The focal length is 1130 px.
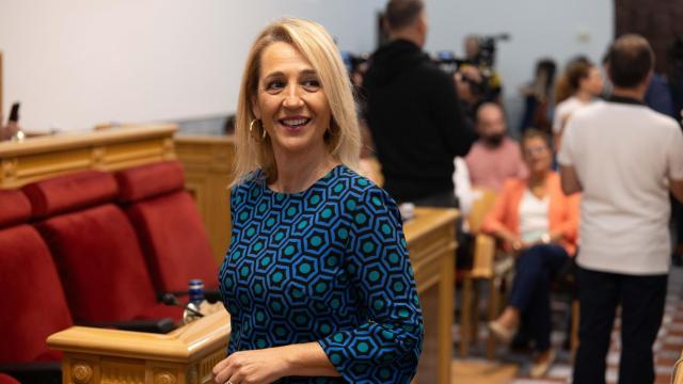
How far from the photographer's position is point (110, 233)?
4648 mm

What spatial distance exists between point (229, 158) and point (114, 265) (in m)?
2.26

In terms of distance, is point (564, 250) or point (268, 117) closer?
point (268, 117)

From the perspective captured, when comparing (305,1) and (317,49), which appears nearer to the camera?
(317,49)

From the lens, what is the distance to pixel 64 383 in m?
3.17

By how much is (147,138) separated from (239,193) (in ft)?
10.7

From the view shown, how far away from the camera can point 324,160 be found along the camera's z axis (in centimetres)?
212

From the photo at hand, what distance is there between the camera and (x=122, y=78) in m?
6.93

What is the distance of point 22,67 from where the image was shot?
605 centimetres

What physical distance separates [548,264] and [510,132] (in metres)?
5.35

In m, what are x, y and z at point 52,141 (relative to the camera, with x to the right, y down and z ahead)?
(-1.17, -0.21, 4.57)

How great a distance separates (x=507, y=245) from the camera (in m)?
6.67

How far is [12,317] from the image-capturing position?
3.89 m

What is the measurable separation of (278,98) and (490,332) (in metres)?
4.37

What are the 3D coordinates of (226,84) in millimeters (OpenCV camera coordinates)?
(-836, -781, 8227)

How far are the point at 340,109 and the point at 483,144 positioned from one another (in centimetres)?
589

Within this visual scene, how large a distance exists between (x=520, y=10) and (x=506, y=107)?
3.31ft

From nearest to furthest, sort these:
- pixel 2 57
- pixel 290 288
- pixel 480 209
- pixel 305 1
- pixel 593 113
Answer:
1. pixel 290 288
2. pixel 593 113
3. pixel 2 57
4. pixel 480 209
5. pixel 305 1

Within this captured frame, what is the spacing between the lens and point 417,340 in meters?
2.02

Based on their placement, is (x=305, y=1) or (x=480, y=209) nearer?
(x=480, y=209)

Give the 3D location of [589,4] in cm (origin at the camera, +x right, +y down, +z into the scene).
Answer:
(251, -190, 1145)

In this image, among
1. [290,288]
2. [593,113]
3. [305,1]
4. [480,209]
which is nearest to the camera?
[290,288]

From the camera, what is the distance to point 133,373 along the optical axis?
3.10 m
